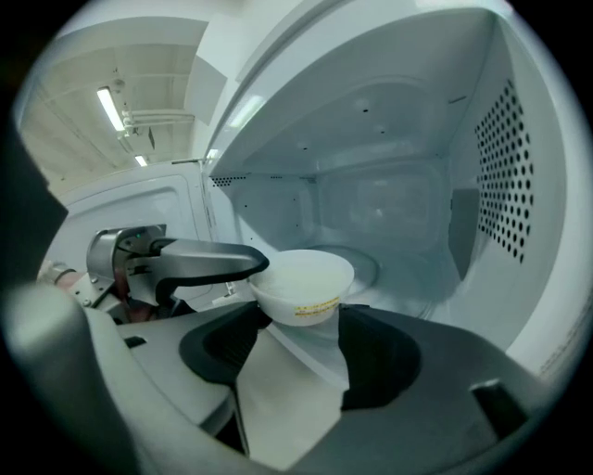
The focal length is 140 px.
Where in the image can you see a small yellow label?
(313, 308)

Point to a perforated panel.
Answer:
[513,177]

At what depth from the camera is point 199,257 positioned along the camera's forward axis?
77mm

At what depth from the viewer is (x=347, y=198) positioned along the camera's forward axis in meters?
0.30

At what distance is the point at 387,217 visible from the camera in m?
0.24

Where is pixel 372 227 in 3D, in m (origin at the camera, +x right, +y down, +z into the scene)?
(0.153, -0.015, 0.269)

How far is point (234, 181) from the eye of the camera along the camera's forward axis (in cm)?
20.8

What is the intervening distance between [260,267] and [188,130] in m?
3.64

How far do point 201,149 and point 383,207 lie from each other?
5.093ft

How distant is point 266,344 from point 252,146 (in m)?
0.22

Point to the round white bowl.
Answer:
(302, 278)

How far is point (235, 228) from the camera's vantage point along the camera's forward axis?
0.23 metres

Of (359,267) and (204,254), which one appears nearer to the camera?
(204,254)

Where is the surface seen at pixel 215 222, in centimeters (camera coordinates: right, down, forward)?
(-12.8, -2.0, 20.0)

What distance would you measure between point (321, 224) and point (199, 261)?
12.52 inches

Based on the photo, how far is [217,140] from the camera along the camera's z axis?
0.12m

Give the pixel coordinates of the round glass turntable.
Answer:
[375,269]

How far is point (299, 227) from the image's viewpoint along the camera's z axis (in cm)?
34.6

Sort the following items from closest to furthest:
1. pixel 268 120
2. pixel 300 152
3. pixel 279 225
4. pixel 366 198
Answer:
1. pixel 268 120
2. pixel 300 152
3. pixel 366 198
4. pixel 279 225

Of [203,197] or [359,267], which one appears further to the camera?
[359,267]

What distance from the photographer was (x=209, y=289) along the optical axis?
0.21 meters
